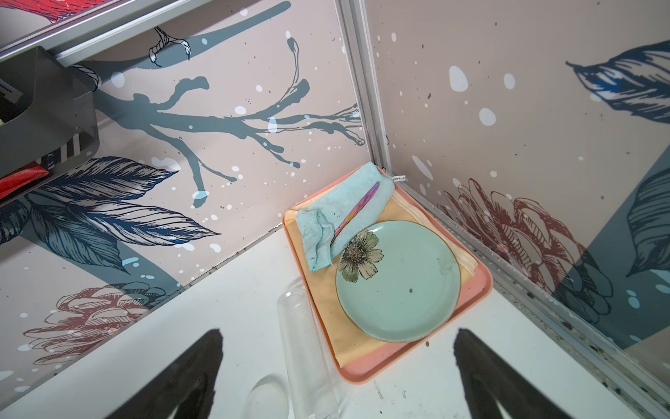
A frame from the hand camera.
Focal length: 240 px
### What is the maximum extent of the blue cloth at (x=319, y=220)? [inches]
~9.6 inches

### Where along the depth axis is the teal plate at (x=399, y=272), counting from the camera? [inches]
~15.7 inches

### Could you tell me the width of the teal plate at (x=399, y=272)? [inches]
~7.6 inches

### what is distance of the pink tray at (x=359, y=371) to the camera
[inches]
~13.1 inches

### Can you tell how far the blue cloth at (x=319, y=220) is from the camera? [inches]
~20.1 inches

